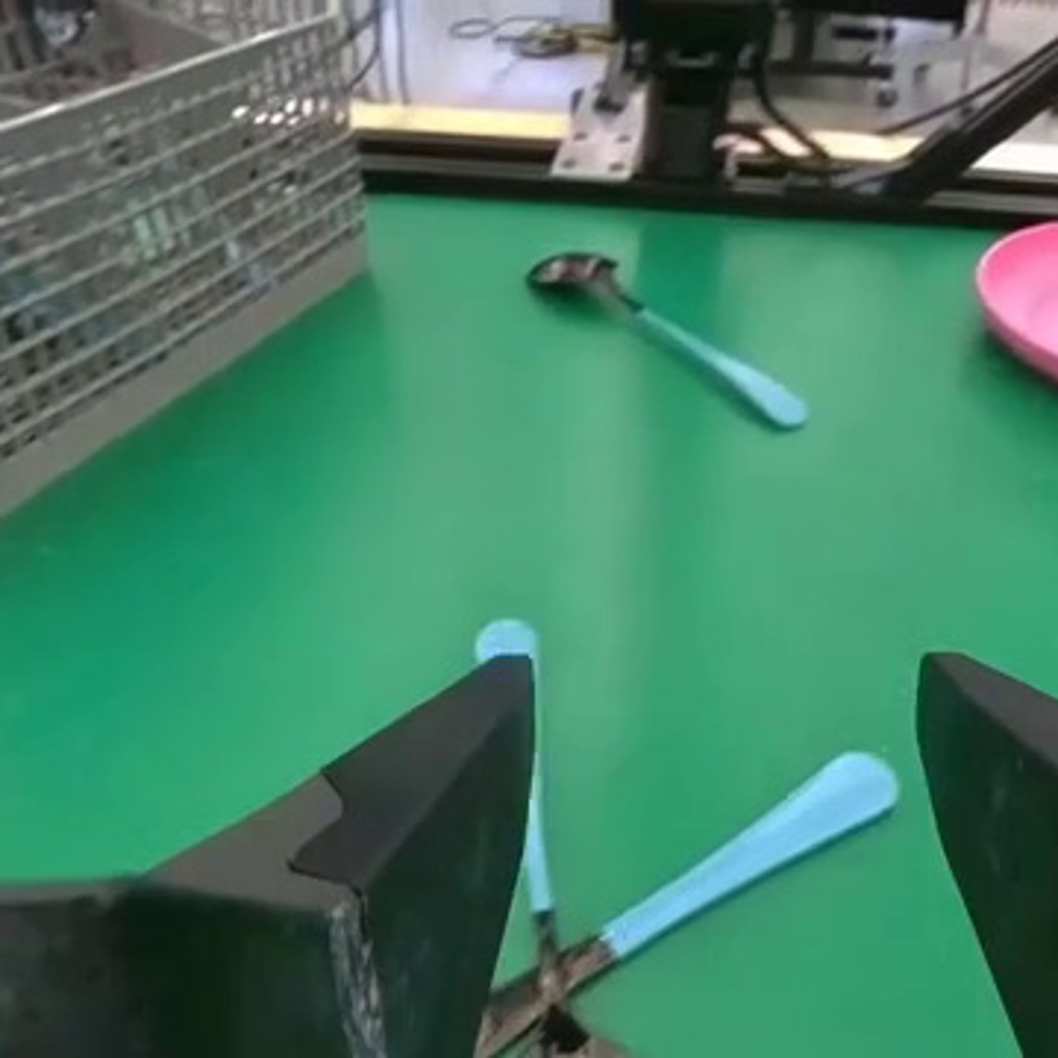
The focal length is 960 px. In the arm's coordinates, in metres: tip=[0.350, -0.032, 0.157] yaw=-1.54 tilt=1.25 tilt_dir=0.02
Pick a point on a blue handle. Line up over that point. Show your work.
Blue handle: at (853, 792)
Where the gripper would land: below the image
Error right in the image ~ 0.053 m
Error up in the image ~ 0.100 m
Image right, in the arm's axes = (cos(yaw), sin(yaw)) = (cos(-1.54), sin(-1.54)) = (0.031, -1.000)
Image up, in the arm's axes = (-sin(yaw), cos(yaw)) = (1.000, 0.031)
Move = error right * image right + error up * image up = 0.053 * (0.031, -1.000) + 0.100 * (1.000, 0.031) = (0.102, -0.050) m
Target = tip + move = (0.350, -0.032) + (0.102, -0.050) = (0.452, -0.082) m
Length of the move = sqrt(0.102**2 + (-0.050)**2) = 0.114 m
Lined up to begin with (within 0.02 m)? 0.114 >= 0.02, so no
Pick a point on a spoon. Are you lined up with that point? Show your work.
Spoon: at (571, 274)
Where the gripper would land: below the image
Error right in the image ~ -0.052 m
Error up in the image ~ 0.412 m
Image right, in the arm's axes = (cos(yaw), sin(yaw)) = (cos(-1.54), sin(-1.54)) = (0.031, -1.000)
Image up, in the arm's axes = (-sin(yaw), cos(yaw)) = (1.000, 0.031)
Move = error right * image right + error up * image up = -0.052 * (0.031, -1.000) + 0.412 * (1.000, 0.031) = (0.410, 0.065) m
Target = tip + move = (0.350, -0.032) + (0.410, 0.065) = (0.760, 0.033) m
Length of the move = sqrt(0.410**2 + 0.065**2) = 0.415 m
Lined up (within 0.02 m)? 0.415 >= 0.02, so no
